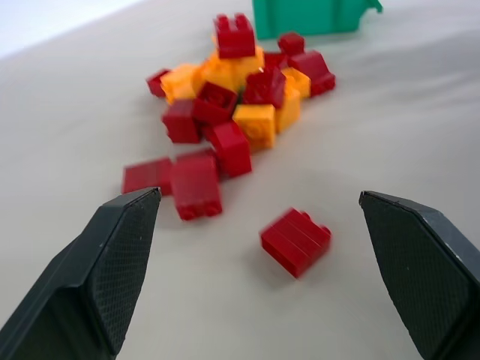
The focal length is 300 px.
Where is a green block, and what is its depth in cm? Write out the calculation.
Position in the image: (277, 16)
Opposite edges: (255, 19), (359, 19)
Size in pixels = 359 - 255 = 104 px
Actual size: about 13.4 cm
Distance from the camera = focal length * actual size / size in pixels = 300 * 13.4 / 104 = 38.7 cm
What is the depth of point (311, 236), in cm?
17.0
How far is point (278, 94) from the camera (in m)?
0.246
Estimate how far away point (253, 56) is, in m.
0.260
